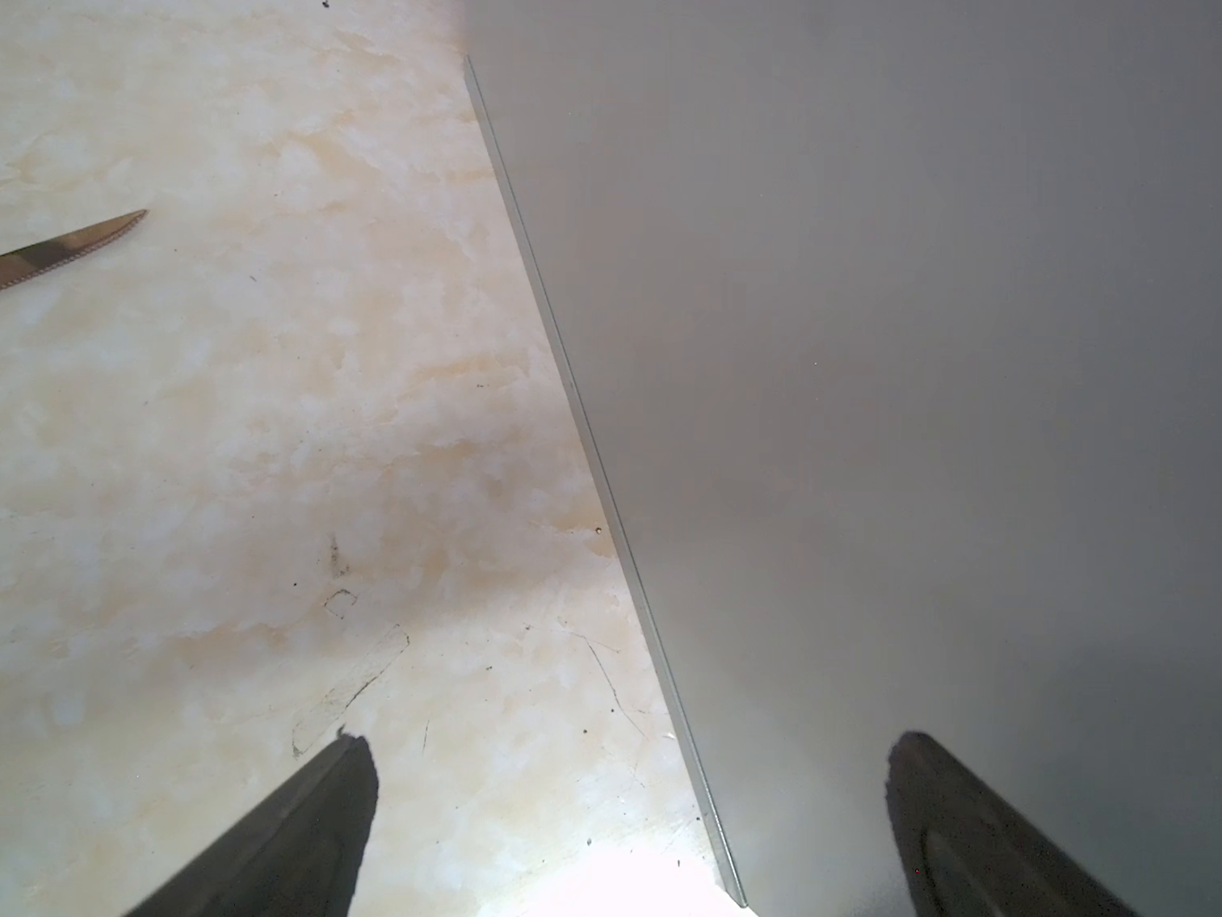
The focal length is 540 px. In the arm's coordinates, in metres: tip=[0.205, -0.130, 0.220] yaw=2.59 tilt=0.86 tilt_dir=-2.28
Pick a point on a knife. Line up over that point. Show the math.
Knife: at (2, 269)
Going straight down, the gripper lands at: (547, 720)
Gap right in the picture ≈ -0.311 m
Gap up in the picture ≈ 0.218 m
Picture right, in the arm's axes = (cos(yaw), sin(yaw)) = (cos(2.59), sin(2.59)) = (-0.852, 0.524)
Picture up, in the arm's axes = (-sin(yaw), cos(yaw)) = (-0.524, -0.852)
Move = gap right × picture right + gap up × picture up = -0.311 × (-0.852, 0.524) + 0.218 × (-0.524, -0.852) = (0.151, -0.349) m
Target = tip + move = (0.205, -0.130) + (0.151, -0.349) = (0.356, -0.479) m
Distance to move = √(0.151² + (-0.349)²) = 0.380 m
Lined up to begin with (within 0.02 m)? 0.380 ≥ 0.02, so no
